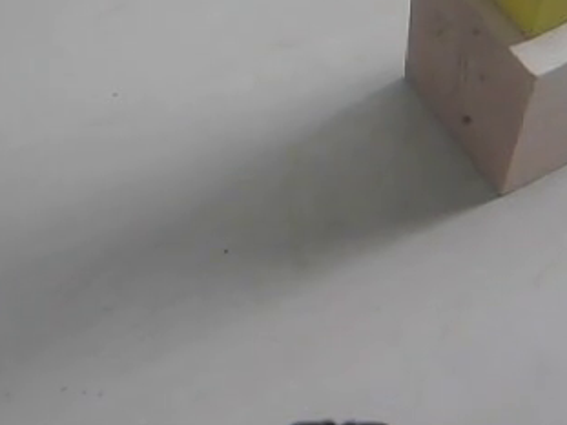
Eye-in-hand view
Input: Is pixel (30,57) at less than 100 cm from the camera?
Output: yes
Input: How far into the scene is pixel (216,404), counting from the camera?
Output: 33.7 cm
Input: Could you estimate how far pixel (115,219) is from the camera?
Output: 38.3 cm
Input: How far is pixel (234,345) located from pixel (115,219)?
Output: 7.8 cm
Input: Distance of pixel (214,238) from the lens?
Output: 37.5 cm
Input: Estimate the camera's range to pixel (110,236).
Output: 37.9 cm
